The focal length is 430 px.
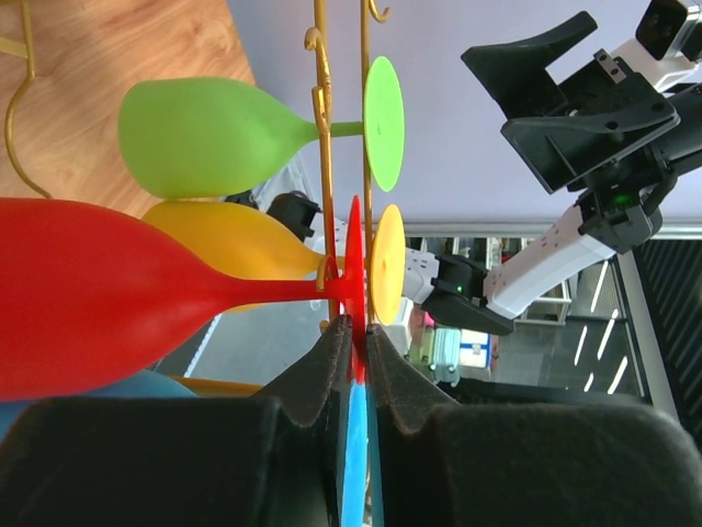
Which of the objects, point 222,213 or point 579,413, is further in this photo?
point 222,213

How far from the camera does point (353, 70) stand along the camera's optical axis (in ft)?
2.466

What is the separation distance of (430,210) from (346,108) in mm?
284

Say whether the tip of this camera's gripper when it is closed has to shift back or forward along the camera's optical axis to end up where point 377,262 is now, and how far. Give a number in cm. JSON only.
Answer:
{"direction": "forward", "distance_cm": 9.8}

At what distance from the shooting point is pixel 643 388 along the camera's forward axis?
12.240 ft

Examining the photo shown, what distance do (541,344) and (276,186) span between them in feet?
13.509

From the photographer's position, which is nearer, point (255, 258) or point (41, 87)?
point (255, 258)

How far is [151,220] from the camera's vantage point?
28.9 cm

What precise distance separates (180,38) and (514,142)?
1.554ft

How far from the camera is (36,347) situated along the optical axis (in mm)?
135

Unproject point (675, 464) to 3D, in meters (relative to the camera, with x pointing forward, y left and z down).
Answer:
(0.030, -0.023, 0.014)

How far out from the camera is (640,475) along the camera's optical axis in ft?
0.098

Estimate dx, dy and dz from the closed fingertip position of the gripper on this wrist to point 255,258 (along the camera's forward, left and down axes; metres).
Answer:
(0.121, 0.064, -0.024)

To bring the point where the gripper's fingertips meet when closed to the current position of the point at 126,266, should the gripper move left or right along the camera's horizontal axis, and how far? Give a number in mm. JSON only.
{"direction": "left", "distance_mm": 80}

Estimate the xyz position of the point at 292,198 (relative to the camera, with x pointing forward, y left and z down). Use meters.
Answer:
(0.611, 0.093, -0.098)

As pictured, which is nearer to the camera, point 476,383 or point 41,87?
point 41,87

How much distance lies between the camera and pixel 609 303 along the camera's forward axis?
4206 mm

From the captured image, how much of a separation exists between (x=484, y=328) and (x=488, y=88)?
1.143 ft

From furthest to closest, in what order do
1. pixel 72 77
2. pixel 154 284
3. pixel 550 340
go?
pixel 550 340, pixel 72 77, pixel 154 284

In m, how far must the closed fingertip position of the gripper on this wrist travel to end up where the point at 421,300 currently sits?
0.471

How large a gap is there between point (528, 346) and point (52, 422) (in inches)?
185.00

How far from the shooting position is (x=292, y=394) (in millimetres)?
78

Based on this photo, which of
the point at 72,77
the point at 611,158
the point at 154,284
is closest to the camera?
the point at 154,284

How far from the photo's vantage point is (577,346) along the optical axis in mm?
4215

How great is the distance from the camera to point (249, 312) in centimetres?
74.4

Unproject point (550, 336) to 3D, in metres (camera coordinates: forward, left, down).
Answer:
(4.293, -1.936, 0.696)
